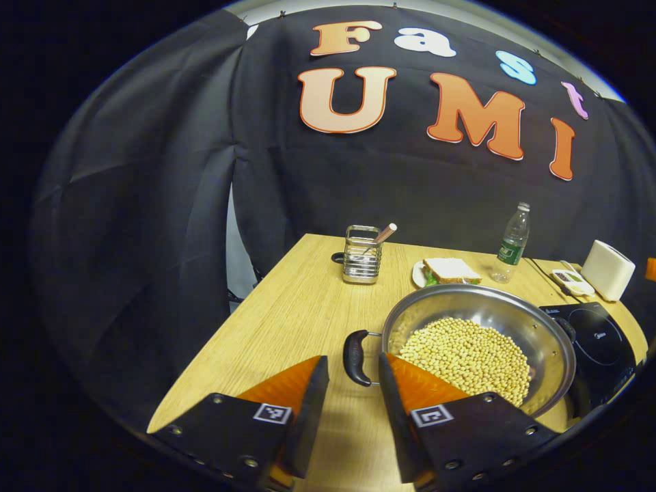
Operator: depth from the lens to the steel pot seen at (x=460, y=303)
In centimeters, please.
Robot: 28.2
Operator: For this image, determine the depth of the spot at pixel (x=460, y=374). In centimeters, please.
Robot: 18.5
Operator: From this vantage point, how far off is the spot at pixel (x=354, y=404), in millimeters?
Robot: 178
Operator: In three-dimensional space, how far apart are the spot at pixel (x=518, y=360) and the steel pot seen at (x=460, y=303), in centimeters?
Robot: 14.7
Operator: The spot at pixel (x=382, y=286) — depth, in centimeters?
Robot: 40.8
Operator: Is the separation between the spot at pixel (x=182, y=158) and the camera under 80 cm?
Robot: yes
